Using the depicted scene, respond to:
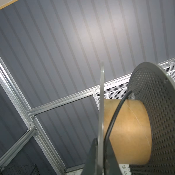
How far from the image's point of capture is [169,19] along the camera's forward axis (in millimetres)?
404

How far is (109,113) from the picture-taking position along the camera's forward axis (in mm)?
117

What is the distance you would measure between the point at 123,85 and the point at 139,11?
32.2cm

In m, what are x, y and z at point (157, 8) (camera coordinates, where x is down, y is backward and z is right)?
(-0.331, -0.400, 0.312)

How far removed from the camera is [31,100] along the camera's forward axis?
62.6cm

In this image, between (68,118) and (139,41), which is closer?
(139,41)

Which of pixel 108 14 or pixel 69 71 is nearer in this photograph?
pixel 108 14

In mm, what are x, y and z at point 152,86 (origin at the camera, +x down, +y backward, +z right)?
(-1, -107, 77)

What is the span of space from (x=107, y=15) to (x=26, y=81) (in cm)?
52.9

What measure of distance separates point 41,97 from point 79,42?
365 millimetres

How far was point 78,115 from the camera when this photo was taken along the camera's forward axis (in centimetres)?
61.2

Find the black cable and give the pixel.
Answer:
(115, 117)

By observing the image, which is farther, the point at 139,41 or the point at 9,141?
the point at 9,141

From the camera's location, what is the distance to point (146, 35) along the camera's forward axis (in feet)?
1.432

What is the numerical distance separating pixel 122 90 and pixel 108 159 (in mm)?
362

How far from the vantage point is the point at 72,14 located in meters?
0.463

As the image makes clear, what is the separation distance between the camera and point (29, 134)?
59.2 centimetres

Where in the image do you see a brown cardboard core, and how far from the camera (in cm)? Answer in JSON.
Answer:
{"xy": [128, 130], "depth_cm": 10.7}

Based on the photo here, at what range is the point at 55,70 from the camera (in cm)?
55.4
